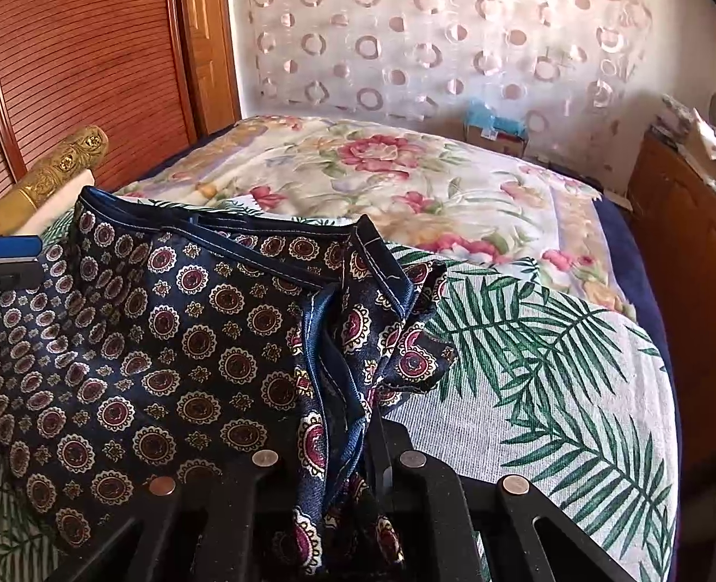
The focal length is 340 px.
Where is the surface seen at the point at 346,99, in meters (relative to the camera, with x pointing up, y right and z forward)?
(1.157, -0.054, 1.859)

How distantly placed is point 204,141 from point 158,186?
1.151 ft

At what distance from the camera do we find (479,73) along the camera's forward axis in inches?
58.65

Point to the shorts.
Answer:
(166, 352)

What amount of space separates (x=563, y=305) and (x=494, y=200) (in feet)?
2.700

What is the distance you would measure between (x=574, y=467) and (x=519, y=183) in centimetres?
107.5

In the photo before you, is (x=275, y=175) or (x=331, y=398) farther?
(x=275, y=175)

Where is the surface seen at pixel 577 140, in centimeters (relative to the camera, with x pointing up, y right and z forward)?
(83.4, 119.1, 146.7)

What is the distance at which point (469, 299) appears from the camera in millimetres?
197

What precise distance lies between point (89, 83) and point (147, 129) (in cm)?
31.4

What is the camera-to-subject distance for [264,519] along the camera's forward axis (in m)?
0.063

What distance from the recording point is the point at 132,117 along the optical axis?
2.876 ft

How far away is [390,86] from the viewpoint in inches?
67.50

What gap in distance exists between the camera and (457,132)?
1.752 metres

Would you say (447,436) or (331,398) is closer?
(331,398)

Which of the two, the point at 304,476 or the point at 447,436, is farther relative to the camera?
the point at 447,436

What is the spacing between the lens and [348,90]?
1.810 meters

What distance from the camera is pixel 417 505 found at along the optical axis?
66 millimetres
